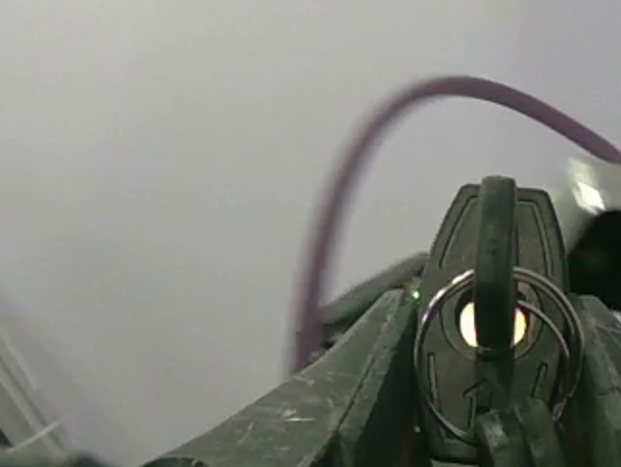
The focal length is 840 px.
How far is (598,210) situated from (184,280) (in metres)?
0.649

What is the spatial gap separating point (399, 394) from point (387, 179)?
689mm

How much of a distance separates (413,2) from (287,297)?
0.987 ft

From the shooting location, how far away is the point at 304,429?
8.8 centimetres

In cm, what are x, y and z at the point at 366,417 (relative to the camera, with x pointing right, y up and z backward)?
(0.6, -1.9, -9.1)

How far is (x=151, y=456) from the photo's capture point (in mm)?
876

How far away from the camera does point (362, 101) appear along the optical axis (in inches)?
31.17

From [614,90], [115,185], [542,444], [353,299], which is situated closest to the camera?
[542,444]

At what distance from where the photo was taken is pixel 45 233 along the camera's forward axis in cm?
87.5

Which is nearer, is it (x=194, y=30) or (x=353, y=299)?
(x=353, y=299)

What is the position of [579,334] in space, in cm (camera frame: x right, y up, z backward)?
(3.9, -1.5, -11.7)

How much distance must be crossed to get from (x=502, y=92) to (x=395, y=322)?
66.4 centimetres

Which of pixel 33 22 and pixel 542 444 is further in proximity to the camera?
pixel 33 22

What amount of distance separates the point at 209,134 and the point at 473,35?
264mm

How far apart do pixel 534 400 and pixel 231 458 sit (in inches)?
2.15

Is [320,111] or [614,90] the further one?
[320,111]

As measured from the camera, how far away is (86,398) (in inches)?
34.81

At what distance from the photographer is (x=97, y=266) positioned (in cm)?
86.7

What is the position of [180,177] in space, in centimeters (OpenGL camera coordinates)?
(-11.6, 5.3, -83.9)

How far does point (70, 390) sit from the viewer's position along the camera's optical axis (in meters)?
0.887

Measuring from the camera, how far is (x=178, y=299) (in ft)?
2.796

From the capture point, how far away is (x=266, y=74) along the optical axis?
81.0 centimetres

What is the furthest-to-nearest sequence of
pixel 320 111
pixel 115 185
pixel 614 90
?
pixel 115 185, pixel 320 111, pixel 614 90
